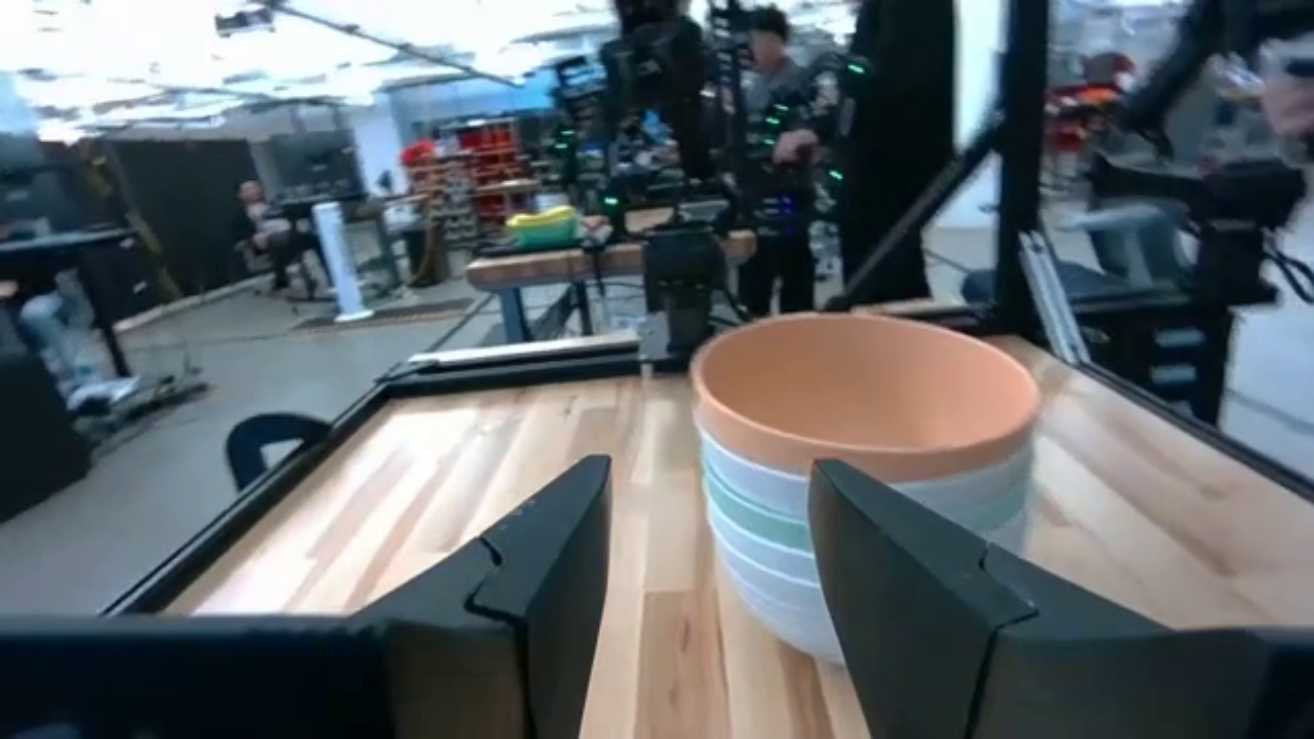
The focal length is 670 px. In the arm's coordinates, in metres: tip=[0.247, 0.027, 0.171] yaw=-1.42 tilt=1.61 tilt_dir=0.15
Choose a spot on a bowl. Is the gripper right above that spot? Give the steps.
Bowl: pixel (873, 391)
Spot straight below the gripper: below the picture
Offset right in the picture ~ 0.095 m
Offset up in the picture ~ 0.245 m
Picture right, in the arm's axes = (cos(yaw), sin(yaw)) = (cos(-1.42), sin(-1.42)) = (0.150, -0.989)
Picture up, in the arm's axes = (-sin(yaw), cos(yaw)) = (0.989, 0.150)
Move = offset right * picture right + offset up * picture up = 0.095 * (0.150, -0.989) + 0.245 * (0.989, 0.150) = (0.257, -0.057) m
Target = tip + move = (0.247, 0.027) + (0.257, -0.057) = (0.504, -0.030) m
Distance to move = sqrt(0.257**2 + (-0.057)**2) = 0.263 m
Lined up (within 0.02 m)? 0.263 >= 0.02, so no
